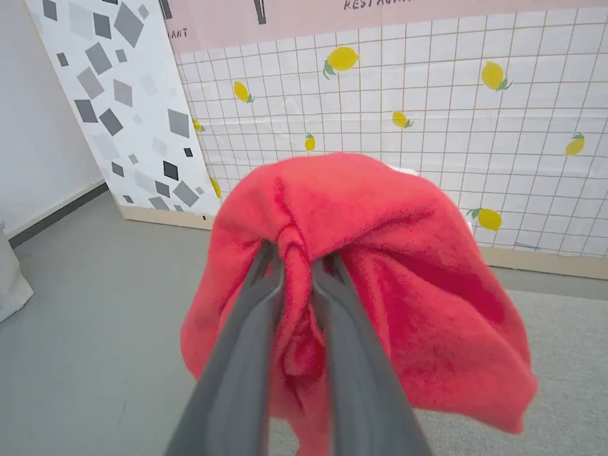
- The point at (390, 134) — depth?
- 0.797 metres
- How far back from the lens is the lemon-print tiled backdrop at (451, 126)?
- 0.742 metres
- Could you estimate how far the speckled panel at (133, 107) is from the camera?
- 0.992 metres
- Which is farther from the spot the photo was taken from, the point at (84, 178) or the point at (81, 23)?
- the point at (84, 178)
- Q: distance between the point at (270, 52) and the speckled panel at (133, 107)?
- 0.536 metres
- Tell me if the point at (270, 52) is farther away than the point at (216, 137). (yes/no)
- no
